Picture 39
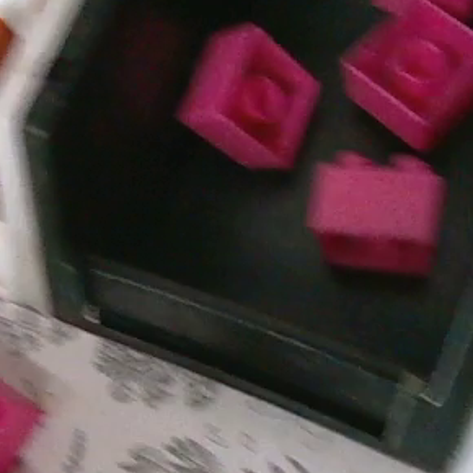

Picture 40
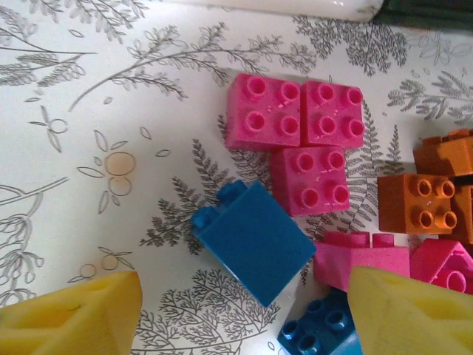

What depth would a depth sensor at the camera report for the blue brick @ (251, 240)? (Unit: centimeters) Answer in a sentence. Judging by eye, the blue brick @ (251, 240) is 11.1 centimeters from the camera.
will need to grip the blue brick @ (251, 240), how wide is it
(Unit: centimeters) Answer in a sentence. From the image, the width of the blue brick @ (251, 240) is estimated at 3.2 centimeters.
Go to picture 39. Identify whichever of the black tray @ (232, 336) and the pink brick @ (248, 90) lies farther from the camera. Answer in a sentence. For the black tray @ (232, 336) versus the pink brick @ (248, 90), the deeper object is the pink brick.
